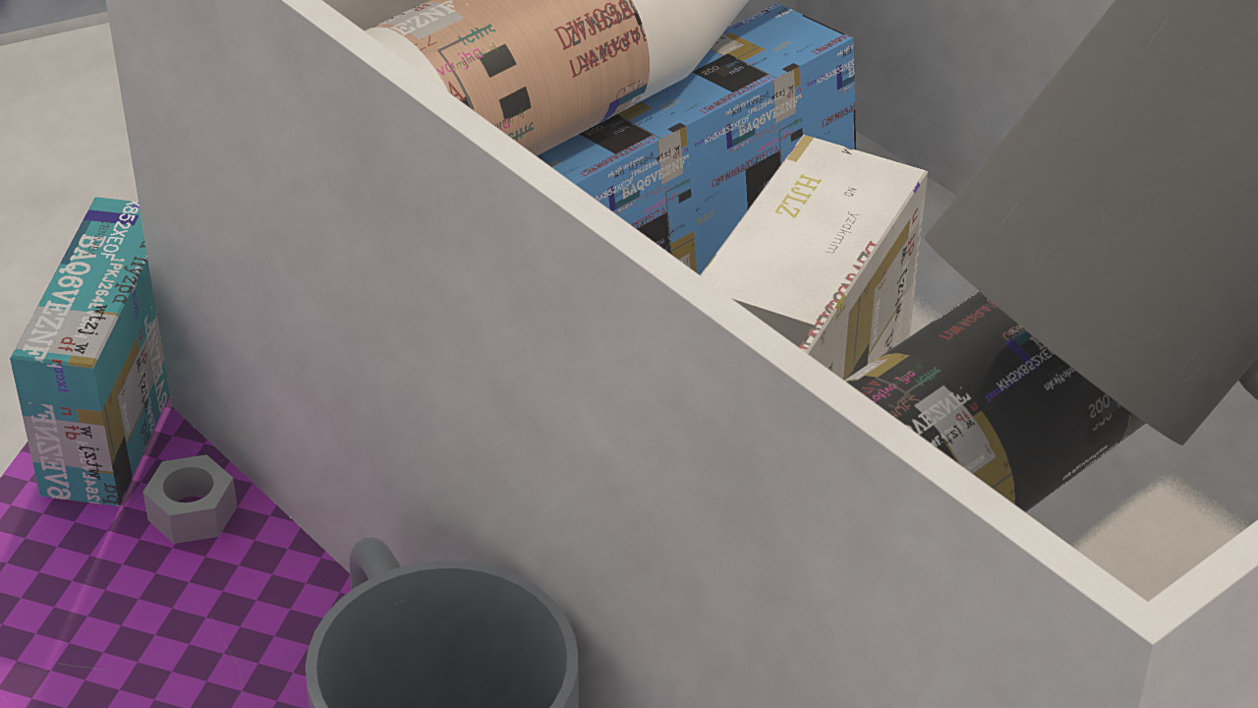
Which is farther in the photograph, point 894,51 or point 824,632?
point 894,51

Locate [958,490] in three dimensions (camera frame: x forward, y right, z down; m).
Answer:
(0.521, 0.070, 0.029)

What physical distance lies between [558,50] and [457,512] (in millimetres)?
158

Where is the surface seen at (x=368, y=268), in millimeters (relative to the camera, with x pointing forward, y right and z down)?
(689, -73, -24)

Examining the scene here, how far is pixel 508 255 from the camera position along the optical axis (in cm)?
62.3

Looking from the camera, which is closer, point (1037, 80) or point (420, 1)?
point (420, 1)

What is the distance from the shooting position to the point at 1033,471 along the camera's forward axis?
0.684m

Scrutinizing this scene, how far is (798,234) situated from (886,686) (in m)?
0.235

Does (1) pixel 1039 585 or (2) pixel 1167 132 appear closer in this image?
(1) pixel 1039 585

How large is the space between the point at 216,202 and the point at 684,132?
0.164 m

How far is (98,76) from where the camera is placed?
2123mm

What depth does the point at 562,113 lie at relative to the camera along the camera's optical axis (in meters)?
0.786

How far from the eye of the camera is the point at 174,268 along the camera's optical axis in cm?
80.1

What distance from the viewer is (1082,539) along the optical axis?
811 millimetres

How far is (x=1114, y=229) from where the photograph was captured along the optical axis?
603 mm

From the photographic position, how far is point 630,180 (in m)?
0.816

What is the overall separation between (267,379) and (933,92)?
293 millimetres
